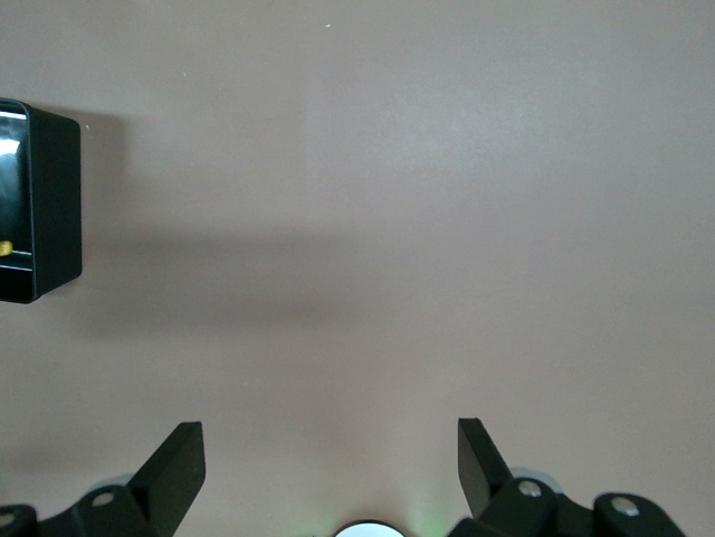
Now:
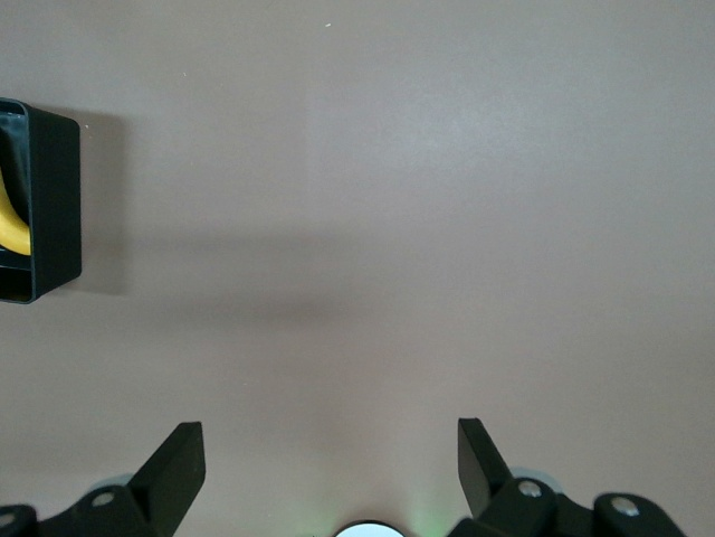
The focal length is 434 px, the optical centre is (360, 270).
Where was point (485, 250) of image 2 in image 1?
[484, 249]
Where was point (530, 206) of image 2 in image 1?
[529, 206]
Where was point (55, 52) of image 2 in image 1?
[56, 52]
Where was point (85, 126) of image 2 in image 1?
[85, 127]
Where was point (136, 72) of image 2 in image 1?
[137, 72]
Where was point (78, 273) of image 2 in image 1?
[79, 273]
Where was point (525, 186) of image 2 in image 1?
[524, 186]
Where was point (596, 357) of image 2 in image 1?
[595, 357]
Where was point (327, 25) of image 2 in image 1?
[327, 25]
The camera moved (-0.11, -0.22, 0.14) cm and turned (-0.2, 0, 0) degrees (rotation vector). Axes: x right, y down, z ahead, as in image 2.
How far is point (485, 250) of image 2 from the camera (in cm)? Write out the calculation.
Match in image 1: (484, 249)
Lens distortion: small
With the camera's turn undone = (484, 249) rotated by (0.2, 0, 0) degrees = (484, 247)
Disparity in y = 247 - 250 = -3 px, too small to triangulate
Estimated depth ≈ 60.0 cm
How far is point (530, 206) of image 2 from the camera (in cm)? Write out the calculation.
Match in image 1: (529, 206)
Lens distortion: small
With the camera's turn undone = (529, 206) rotated by (0.2, 0, 0) degrees = (529, 204)
Disparity in y = 204 - 206 = -2 px, too small to triangulate
Estimated depth ≈ 58.4 cm
